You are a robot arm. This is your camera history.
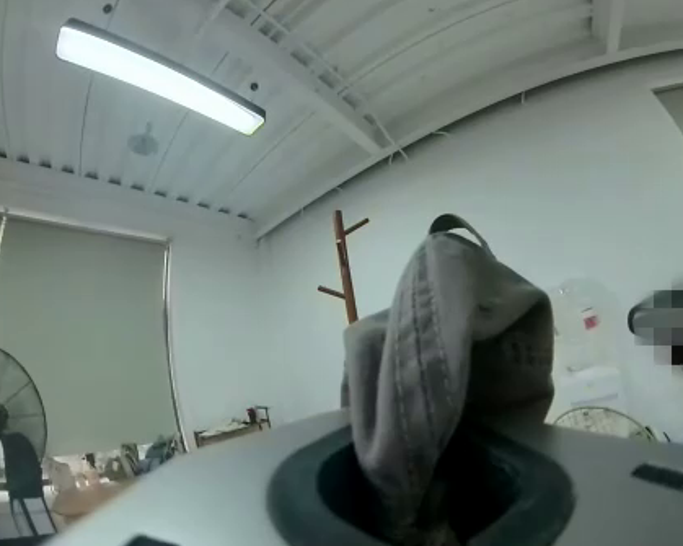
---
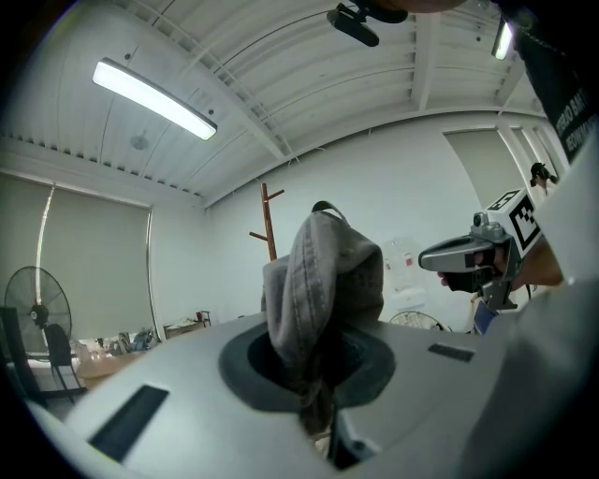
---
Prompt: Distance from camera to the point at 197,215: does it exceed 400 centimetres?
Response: No.

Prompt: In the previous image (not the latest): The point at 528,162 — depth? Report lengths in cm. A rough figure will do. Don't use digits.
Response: One hundred twenty-seven centimetres.

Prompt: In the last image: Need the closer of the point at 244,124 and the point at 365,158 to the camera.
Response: The point at 244,124.

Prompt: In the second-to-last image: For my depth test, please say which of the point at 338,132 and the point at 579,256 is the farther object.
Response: The point at 338,132.

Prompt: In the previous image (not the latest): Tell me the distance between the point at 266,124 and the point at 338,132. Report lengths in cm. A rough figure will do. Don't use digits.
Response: Fifty-six centimetres.

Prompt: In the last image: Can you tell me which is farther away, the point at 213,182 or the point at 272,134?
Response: The point at 213,182.

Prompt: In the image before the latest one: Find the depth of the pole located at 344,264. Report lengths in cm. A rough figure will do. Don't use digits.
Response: Eighty-one centimetres.

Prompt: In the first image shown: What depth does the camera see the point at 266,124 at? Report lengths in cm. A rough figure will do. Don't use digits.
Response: One hundred seventy-six centimetres.

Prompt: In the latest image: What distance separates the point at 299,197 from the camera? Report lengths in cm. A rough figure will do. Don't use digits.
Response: One hundred eighty-one centimetres.

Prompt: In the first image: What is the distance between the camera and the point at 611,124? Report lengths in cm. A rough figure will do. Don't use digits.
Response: Eighty-six centimetres.

